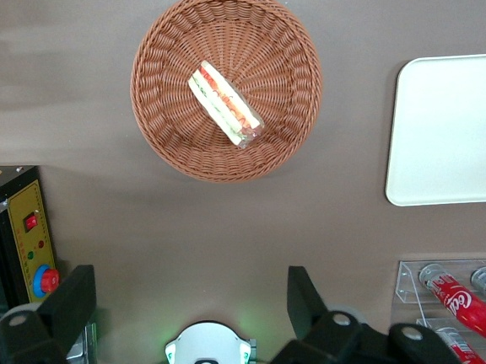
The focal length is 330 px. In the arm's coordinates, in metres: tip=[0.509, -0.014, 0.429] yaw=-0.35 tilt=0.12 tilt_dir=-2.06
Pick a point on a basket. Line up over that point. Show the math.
Basket: at (231, 27)
Spot straight below the gripper: (213, 128)
Gap right in the image ~ 0.032 m
Gap up in the image ~ 0.161 m
Image right, in the arm's axes = (cos(yaw), sin(yaw)) = (cos(-0.35), sin(-0.35)) = (0.939, -0.343)
Image up, in the arm's axes = (-sin(yaw), cos(yaw)) = (0.343, 0.939)
Move = gap right * image right + gap up * image up = 0.032 * (0.939, -0.343) + 0.161 * (0.343, 0.939) = (0.085, 0.140) m
Target = tip + move = (0.509, -0.014) + (0.085, 0.140) = (0.594, 0.126) m
Distance to move = sqrt(0.085**2 + 0.140**2) = 0.164 m
Lined up before the move (within 0.02 m)? 0.164 >= 0.02, so no
